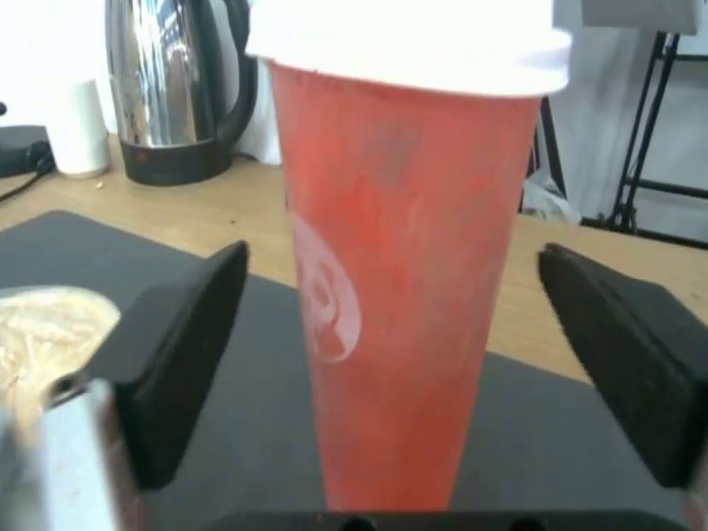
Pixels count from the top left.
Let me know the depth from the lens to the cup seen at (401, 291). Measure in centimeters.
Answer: 9.7cm
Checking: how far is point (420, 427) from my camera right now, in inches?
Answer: 4.8in
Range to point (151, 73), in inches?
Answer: 19.6in
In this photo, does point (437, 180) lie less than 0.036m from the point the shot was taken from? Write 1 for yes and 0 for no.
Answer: 0
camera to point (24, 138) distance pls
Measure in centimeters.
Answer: 59.1cm
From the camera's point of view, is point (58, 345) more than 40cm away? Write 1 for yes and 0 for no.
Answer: 0
